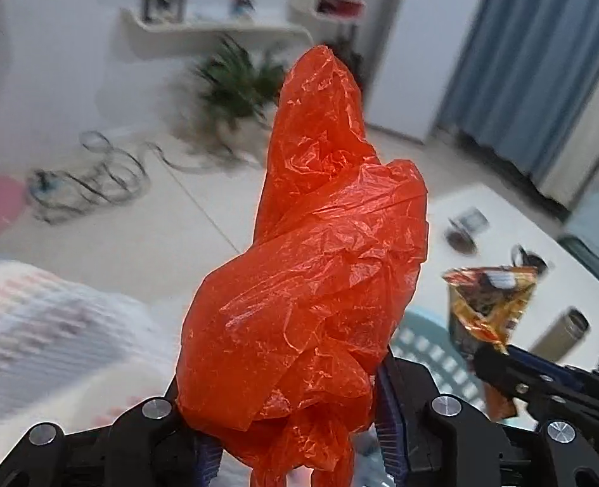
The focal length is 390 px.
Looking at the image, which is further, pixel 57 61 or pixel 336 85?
pixel 57 61

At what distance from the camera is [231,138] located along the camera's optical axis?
1828 mm

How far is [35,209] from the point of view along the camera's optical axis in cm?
125.8

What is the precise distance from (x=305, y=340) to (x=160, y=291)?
1.181m

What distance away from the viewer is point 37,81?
124.3 cm

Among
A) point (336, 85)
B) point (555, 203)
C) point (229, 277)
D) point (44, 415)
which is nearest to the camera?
point (229, 277)

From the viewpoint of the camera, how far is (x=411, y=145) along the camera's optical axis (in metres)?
2.487

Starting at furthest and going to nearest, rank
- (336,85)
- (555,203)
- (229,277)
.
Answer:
1. (555,203)
2. (336,85)
3. (229,277)

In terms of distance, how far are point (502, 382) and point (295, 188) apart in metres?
0.154

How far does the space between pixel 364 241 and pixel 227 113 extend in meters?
1.739

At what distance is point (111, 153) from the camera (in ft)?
5.340

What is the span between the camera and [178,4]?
1.428 meters

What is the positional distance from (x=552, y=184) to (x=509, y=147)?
1.304ft

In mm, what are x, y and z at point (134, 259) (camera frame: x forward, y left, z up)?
(1229, 551, -55)

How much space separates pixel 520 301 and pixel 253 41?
199.2cm

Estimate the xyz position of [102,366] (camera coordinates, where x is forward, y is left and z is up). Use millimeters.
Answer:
(215, 124, -77)

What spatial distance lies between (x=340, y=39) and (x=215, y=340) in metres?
2.491

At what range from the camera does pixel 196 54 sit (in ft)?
5.545

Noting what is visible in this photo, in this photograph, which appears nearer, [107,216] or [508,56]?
[107,216]

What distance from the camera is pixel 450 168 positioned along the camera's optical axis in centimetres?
237.9

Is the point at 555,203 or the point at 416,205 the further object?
the point at 555,203

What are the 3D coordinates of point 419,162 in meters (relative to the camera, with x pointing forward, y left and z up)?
(2.316, -0.743, 0.501)

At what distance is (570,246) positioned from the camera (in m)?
1.225
